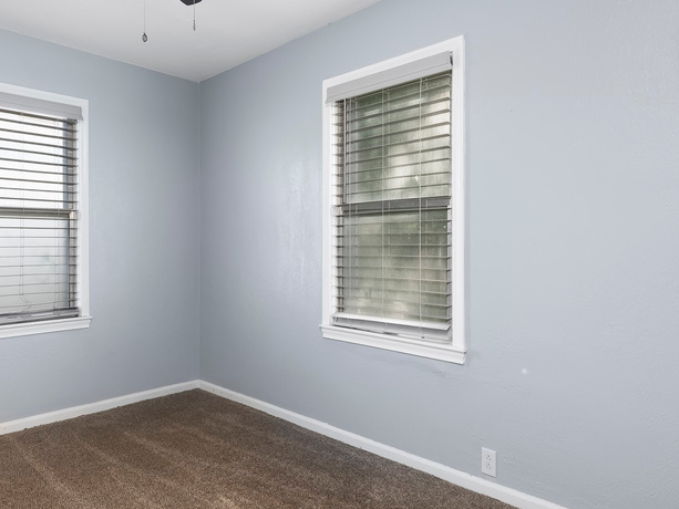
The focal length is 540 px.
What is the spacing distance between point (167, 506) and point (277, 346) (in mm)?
1476

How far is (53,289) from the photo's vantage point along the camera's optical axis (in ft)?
11.6

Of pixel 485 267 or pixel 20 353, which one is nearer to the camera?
pixel 485 267

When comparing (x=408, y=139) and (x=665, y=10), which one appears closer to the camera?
(x=665, y=10)

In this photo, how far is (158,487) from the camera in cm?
265

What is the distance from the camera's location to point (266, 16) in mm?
3219

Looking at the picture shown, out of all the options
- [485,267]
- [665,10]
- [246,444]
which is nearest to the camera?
[665,10]

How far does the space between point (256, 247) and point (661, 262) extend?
2.47m

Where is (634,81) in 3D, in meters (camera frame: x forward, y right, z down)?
(2.31, 1.13, -0.68)

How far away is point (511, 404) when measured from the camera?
8.78ft

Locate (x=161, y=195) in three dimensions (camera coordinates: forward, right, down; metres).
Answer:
(4.12, -1.43, -0.47)

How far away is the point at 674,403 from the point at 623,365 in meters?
0.20

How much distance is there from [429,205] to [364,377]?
1078mm

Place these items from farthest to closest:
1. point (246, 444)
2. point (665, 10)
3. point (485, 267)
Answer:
point (246, 444), point (485, 267), point (665, 10)

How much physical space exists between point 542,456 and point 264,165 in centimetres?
246

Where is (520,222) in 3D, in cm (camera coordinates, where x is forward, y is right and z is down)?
(264, 81, -15)

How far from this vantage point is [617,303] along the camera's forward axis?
2.38 meters

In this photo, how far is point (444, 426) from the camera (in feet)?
9.51

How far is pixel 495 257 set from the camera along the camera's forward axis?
272 cm

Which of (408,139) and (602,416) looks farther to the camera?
(408,139)

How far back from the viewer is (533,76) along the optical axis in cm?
258

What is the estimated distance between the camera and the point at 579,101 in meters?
2.45

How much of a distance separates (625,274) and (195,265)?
3.11 meters
